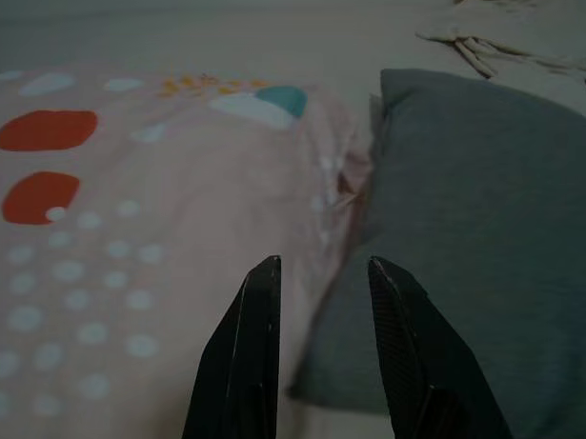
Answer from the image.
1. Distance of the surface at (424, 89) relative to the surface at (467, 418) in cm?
40.2
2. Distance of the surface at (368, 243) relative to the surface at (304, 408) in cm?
12.4
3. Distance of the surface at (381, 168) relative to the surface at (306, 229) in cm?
9.7
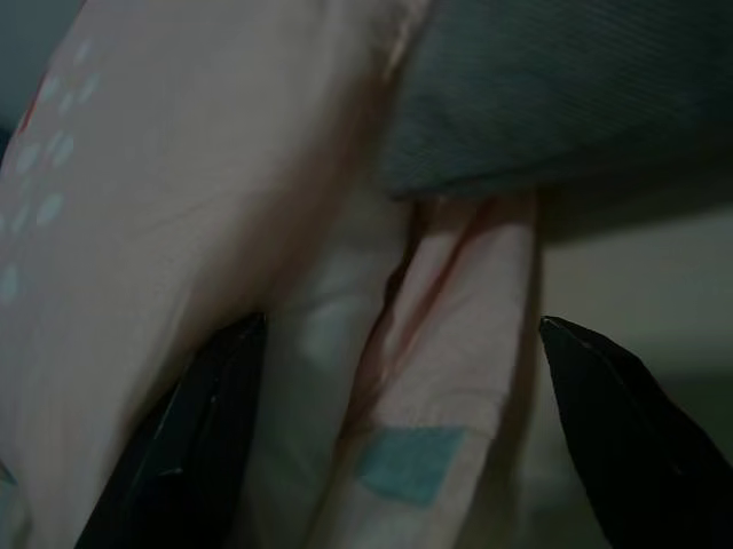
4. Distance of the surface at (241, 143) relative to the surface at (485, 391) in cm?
9.0
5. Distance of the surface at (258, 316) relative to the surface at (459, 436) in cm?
5.9
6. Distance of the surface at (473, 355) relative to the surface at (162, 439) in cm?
8.8
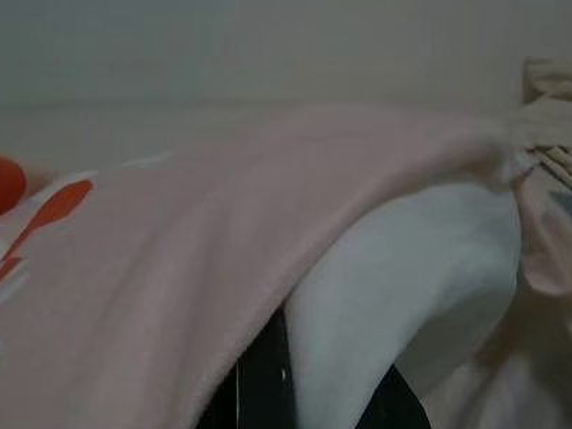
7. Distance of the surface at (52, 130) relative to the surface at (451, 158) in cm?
86.1
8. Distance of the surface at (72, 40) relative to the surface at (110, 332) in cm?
94.5
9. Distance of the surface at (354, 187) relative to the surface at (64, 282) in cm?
5.0
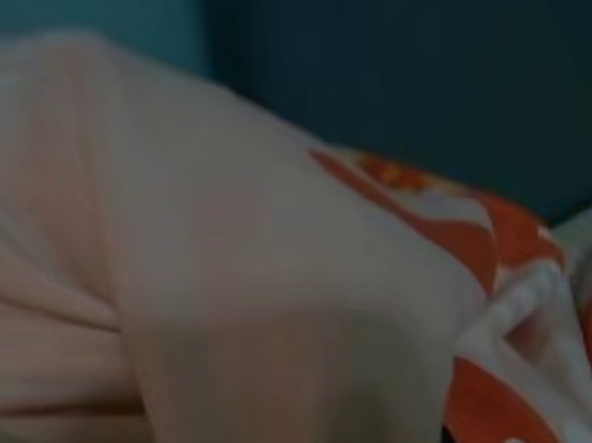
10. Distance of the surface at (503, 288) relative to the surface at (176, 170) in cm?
7.5
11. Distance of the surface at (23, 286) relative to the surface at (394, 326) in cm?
5.1
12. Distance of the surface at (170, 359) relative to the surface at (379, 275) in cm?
2.6
